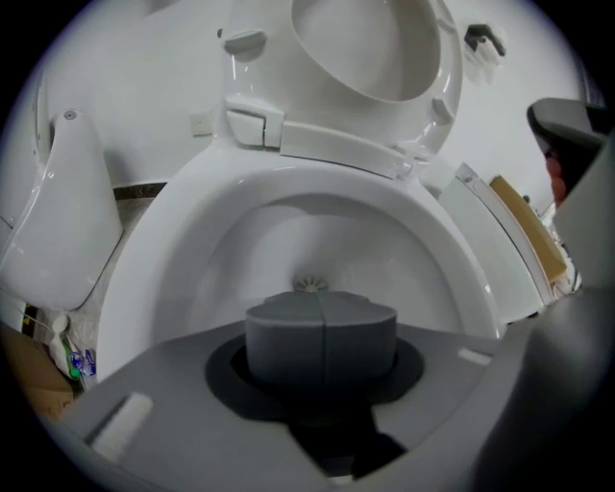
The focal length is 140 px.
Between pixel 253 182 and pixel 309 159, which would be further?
pixel 309 159

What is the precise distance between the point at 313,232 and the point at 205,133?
23.52 inches

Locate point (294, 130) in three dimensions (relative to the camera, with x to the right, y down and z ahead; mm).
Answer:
(-18, -130, 139)

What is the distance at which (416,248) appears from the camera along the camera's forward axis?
191 millimetres

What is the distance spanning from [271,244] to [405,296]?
23.0 centimetres

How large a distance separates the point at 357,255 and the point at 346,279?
0.199ft

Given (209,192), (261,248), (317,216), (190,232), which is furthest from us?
(317,216)

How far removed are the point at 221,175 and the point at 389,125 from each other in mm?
224

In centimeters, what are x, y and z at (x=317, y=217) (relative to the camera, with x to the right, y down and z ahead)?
(1.3, -4.8, 25.1)

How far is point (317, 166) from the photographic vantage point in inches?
6.53

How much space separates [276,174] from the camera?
0.14 m

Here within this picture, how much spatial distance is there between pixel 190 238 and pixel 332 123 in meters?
0.20

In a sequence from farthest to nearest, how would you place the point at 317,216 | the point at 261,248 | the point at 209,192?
the point at 317,216, the point at 261,248, the point at 209,192

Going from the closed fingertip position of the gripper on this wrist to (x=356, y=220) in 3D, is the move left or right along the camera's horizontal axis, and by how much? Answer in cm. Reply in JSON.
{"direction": "right", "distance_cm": 7.4}

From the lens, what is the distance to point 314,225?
25.8 cm

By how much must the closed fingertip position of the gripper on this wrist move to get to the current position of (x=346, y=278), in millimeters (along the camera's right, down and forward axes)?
(69, 18, 186)

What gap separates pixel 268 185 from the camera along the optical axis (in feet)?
0.48

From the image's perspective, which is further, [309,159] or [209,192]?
[309,159]

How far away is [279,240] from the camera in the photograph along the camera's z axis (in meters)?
0.24

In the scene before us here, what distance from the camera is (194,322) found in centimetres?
8.0

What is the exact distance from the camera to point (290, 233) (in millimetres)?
246

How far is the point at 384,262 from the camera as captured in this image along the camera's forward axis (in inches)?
9.23

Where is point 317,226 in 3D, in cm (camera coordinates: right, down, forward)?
(1.4, -3.3, 26.0)

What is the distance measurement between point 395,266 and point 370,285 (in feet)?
0.20

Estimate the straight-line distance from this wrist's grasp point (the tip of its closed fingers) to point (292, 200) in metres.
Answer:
0.15

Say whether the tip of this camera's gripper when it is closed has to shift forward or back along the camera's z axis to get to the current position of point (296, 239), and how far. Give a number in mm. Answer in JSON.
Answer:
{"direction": "forward", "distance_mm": 148}
